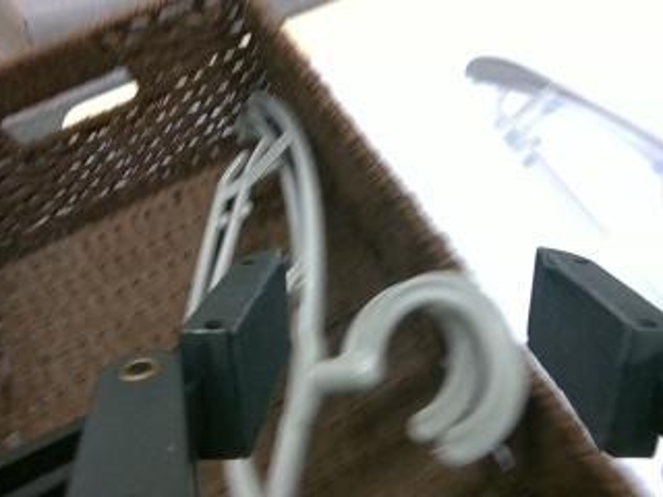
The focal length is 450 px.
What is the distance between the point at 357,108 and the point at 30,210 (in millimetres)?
253

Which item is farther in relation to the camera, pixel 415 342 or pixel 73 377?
pixel 73 377

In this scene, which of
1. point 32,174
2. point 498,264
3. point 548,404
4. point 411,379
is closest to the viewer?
point 548,404

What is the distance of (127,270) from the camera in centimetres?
32.3

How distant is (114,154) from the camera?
0.34m

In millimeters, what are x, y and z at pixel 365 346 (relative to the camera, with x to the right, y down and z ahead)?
(13, 37, 168)

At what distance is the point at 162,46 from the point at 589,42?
349mm

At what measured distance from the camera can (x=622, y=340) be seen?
69 millimetres

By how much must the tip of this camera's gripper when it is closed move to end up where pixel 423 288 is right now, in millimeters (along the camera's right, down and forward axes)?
(12, 8, 48)

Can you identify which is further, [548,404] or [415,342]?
[415,342]

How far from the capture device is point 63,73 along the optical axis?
28.4 centimetres

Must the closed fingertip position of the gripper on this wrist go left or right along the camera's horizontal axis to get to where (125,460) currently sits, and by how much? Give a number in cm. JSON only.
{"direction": "left", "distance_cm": 4.5}

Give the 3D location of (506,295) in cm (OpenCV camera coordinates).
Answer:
(10.9, 2.9, 27.0)

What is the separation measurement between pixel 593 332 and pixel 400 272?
16.4 centimetres

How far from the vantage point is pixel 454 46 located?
1.297 ft

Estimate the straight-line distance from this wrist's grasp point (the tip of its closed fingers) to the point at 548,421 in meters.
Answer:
0.07

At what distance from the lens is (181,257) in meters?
0.32

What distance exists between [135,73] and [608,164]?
0.33m

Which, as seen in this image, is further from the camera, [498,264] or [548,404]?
[498,264]

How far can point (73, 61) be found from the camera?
28.2cm

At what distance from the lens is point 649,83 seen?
0.34 metres

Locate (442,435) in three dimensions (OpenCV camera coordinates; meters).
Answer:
(0.037, 0.062, 0.146)

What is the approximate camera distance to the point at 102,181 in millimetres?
347

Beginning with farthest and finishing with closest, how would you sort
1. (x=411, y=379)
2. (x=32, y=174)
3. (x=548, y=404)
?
(x=32, y=174), (x=411, y=379), (x=548, y=404)

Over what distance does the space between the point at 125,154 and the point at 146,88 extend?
0.177ft

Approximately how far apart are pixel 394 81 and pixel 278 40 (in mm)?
163

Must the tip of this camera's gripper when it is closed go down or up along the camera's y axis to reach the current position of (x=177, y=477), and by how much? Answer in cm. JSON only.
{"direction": "down", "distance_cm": 1.9}
